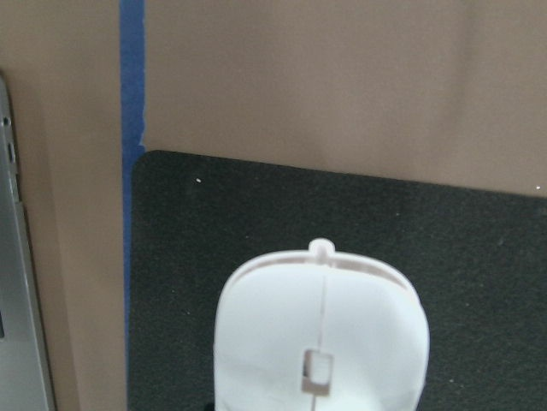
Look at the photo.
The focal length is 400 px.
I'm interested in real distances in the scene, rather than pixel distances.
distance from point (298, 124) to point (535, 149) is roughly 9.1 cm
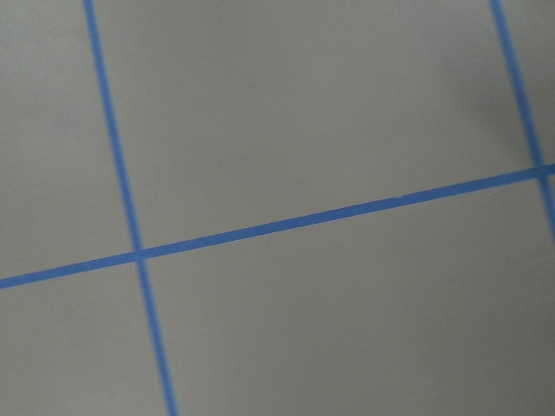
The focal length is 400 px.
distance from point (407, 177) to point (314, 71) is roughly 14.0 cm
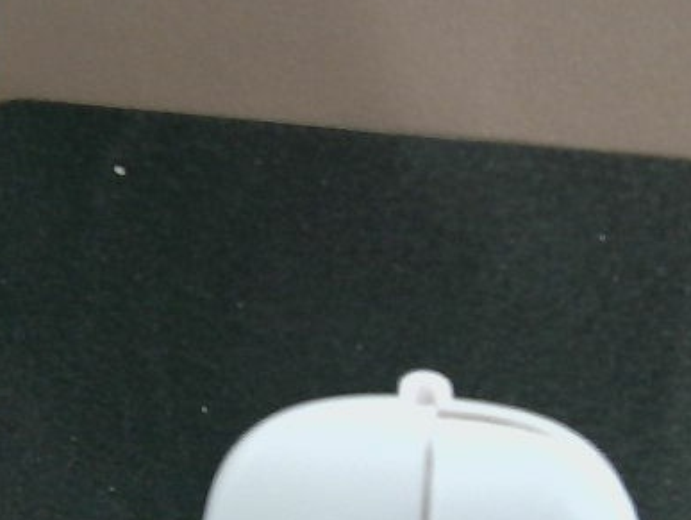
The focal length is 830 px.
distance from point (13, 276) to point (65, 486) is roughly 4.3 cm
